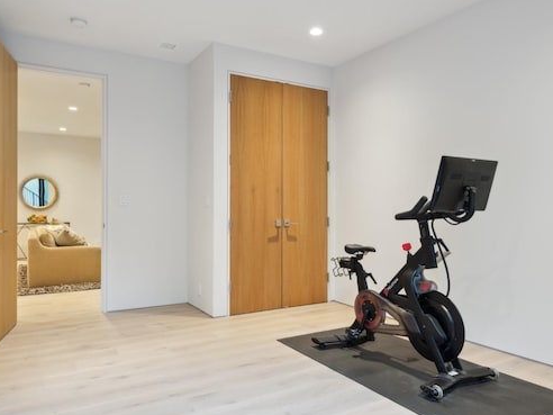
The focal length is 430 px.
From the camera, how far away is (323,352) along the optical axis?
10.6 ft

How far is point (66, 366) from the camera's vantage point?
2.94 meters

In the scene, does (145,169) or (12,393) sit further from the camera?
(145,169)

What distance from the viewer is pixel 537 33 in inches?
121

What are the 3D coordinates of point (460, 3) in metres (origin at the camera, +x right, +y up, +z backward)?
(1.46, 1.61, -3.48)

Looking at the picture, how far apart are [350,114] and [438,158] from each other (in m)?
1.33

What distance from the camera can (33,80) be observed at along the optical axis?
18.0ft

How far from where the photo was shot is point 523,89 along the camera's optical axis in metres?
3.15

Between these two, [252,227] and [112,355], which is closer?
[112,355]

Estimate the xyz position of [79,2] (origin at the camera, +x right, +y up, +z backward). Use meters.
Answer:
(-1.57, 1.62, -3.47)

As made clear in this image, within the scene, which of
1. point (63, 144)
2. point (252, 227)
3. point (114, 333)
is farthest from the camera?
point (63, 144)

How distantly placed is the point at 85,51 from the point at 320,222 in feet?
10.0

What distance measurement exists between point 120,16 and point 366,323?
10.6 feet

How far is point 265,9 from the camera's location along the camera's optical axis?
3.59m

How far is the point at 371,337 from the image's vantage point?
11.2ft

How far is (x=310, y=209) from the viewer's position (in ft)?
16.0

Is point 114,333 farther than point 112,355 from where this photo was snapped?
Yes

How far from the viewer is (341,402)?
2.40 meters

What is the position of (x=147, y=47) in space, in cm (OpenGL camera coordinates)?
(-131, 162, -445)

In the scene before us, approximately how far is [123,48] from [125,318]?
2733mm

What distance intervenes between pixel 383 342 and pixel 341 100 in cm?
275

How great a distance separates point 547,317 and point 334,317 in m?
1.89

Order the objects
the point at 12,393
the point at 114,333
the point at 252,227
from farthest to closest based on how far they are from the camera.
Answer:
the point at 252,227 > the point at 114,333 > the point at 12,393
